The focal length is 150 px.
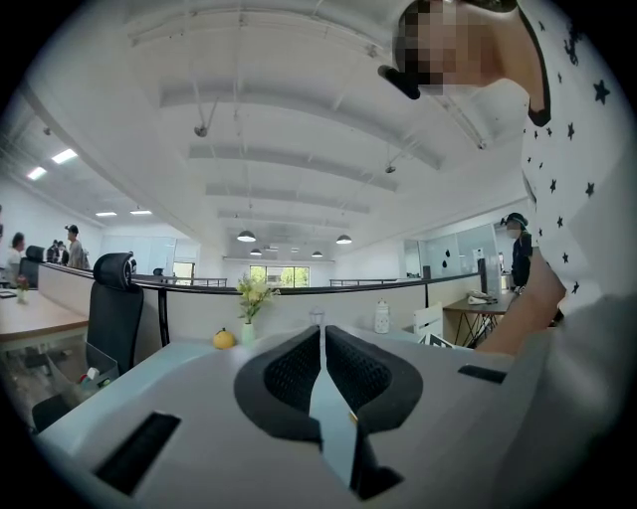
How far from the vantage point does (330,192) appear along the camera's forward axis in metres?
4.435

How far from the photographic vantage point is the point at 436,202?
304.9 cm

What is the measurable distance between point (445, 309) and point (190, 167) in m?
5.268

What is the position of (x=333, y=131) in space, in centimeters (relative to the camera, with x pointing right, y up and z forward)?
(27.4, 232.3, 240.5)

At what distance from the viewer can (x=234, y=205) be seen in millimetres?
4530

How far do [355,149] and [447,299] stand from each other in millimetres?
3205

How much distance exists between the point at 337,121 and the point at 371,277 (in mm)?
4631

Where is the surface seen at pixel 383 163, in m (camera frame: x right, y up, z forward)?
(1.555, 2.176, 3.170)

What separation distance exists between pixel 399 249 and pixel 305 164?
361.5 cm

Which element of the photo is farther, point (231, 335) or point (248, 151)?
point (248, 151)

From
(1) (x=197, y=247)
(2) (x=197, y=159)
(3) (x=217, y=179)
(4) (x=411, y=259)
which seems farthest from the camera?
(4) (x=411, y=259)

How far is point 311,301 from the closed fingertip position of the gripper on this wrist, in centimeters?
70.7

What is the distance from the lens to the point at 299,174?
3624 millimetres

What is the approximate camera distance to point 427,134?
2.078 meters

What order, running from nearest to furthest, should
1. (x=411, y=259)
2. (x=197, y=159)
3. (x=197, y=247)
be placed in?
1. (x=197, y=159)
2. (x=197, y=247)
3. (x=411, y=259)

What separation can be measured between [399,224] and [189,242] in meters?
6.692

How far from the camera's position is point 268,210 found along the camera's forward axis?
16.633 feet

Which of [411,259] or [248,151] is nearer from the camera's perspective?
[248,151]

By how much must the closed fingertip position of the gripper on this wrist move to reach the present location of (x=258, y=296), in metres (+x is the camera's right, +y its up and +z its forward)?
(-0.265, -0.131, 0.481)

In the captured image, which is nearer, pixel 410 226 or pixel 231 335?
pixel 231 335

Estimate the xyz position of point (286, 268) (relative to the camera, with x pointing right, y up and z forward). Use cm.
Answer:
(-132.7, -63.8, 586.3)

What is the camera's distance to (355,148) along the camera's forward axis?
2806mm

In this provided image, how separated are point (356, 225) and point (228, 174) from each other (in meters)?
4.950

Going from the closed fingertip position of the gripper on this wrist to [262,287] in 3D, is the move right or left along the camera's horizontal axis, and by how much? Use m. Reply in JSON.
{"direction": "left", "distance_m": 0.255}

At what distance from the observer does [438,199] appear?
299.4cm

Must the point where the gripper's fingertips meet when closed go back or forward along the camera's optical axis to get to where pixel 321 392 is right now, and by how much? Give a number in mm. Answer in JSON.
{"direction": "forward", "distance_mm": 214}

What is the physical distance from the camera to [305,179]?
3834mm
